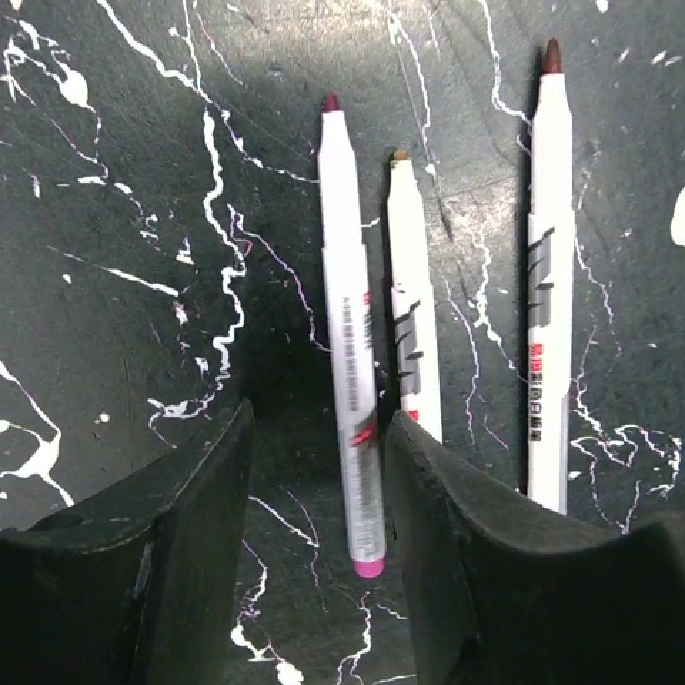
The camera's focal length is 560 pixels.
For a person standing opposite the camera and facing it, which side of the white pen near 411,291 is the white-barrelled pen near 551,221 on from their point of view, left or right? Answer in JSON.
=> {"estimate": "left"}
From the wrist camera's view, which side of the white-barrelled pen near 551,221 faces toward the gripper: left or right? Answer in JSON.
=> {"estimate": "left"}
If you pan a magnifier downward starting at the photo's top edge, which of the white pen near 411,291 or the magenta cap near 367,570 does it pass over first? Answer in JSON.
=> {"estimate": "the white pen"}
